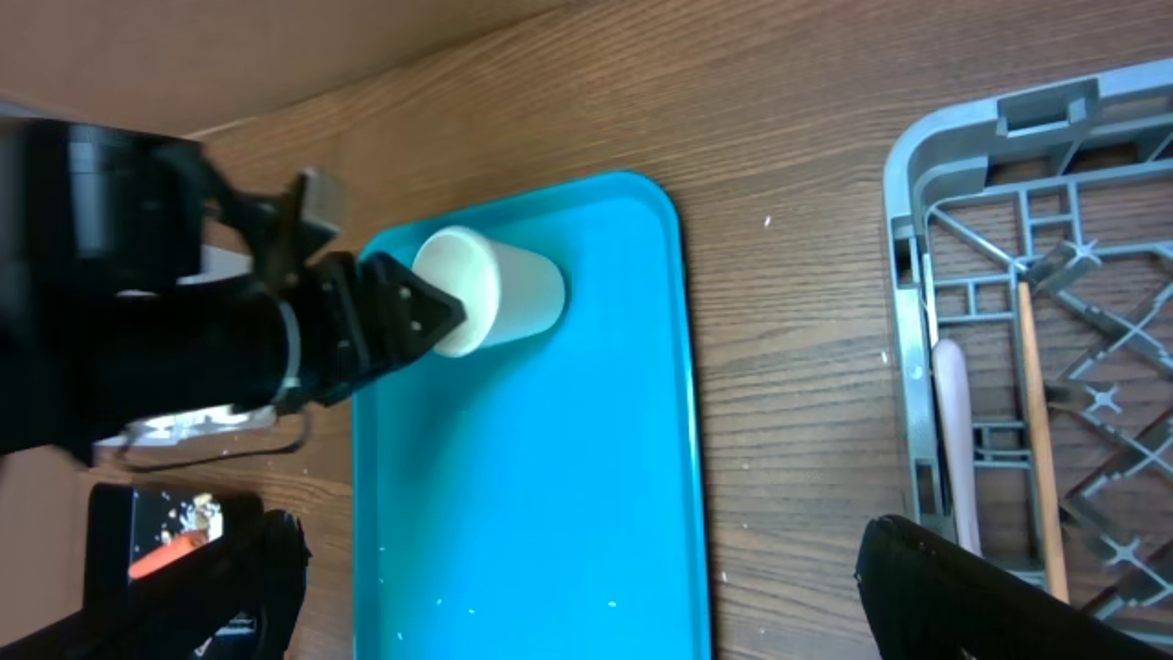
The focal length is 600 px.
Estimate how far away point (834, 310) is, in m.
0.337
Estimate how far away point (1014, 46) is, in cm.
30.4
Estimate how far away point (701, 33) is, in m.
0.391
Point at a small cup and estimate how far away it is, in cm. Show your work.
Position in the image: (506, 285)
Edge pixels: (476, 231), (507, 342)
Size in pixels = sqrt((507 - 476)^2 + (342 - 231)^2) = 115 px
Real size: about 7.2 cm
Distance from the camera = focal length * real size / size in pixels = 600 * 7.2 / 115 = 37.6 cm
